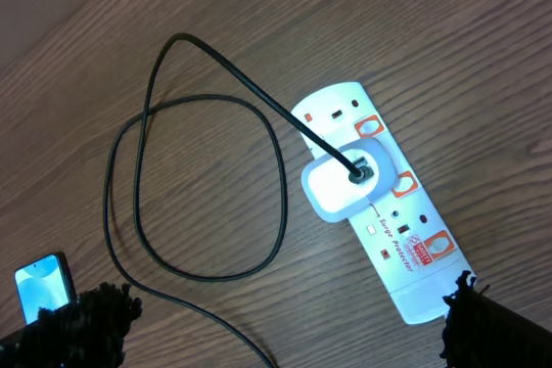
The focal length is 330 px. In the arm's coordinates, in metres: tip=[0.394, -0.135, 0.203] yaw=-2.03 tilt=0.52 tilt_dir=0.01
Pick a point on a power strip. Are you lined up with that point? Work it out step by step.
Power strip: pixel (415, 256)
Spot straight below the gripper: (351, 228)
Error right in the picture ≈ 0.052 m
Error up in the picture ≈ -0.018 m
Picture right, in the arm's axes = (cos(yaw), sin(yaw)) = (cos(-2.03), sin(-2.03)) = (-0.443, -0.896)
Picture up, in the arm's axes = (-sin(yaw), cos(yaw)) = (0.896, -0.443)
Move = error right × picture right + error up × picture up = 0.052 × (-0.443, -0.896) + (-0.018) × (0.896, -0.443) = (-0.039, -0.039) m
Target = tip + move = (0.394, -0.135) + (-0.039, -0.039) = (0.355, -0.174) m
Distance to move = √((-0.039)² + (-0.039)²) = 0.055 m
Lined up (within 0.02 m)? 0.055 ≥ 0.02, so no
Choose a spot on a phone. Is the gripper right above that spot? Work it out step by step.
Phone: pixel (43, 279)
Spot straight below the gripper: (351, 228)
Error right in the picture ≈ -0.356 m
Error up in the picture ≈ -0.071 m
Picture right, in the arm's axes = (cos(yaw), sin(yaw)) = (cos(-2.03), sin(-2.03)) = (-0.443, -0.896)
Picture up, in the arm's axes = (-sin(yaw), cos(yaw)) = (0.896, -0.443)
Move = error right × picture right + error up × picture up = -0.356 × (-0.443, -0.896) + (-0.071) × (0.896, -0.443) = (0.094, 0.350) m
Target = tip + move = (0.394, -0.135) + (0.094, 0.350) = (0.488, 0.215) m
Distance to move = √(0.094² + 0.350²) = 0.362 m
Lined up (within 0.02 m)? 0.362 ≥ 0.02, so no
